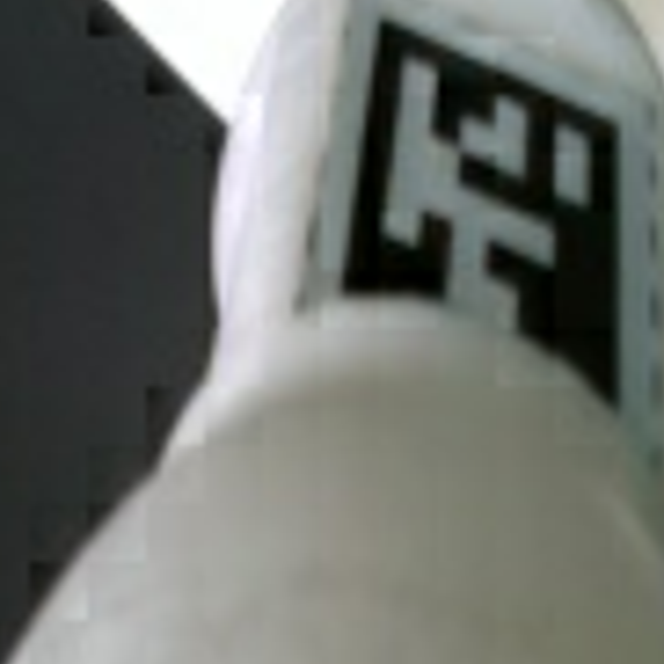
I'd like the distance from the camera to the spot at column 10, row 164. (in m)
0.247 m

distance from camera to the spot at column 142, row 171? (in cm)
24.6 cm

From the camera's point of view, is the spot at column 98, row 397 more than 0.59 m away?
no

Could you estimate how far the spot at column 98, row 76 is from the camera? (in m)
0.240 m

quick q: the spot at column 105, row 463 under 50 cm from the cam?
yes

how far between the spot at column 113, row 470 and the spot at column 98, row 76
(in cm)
5.9 cm

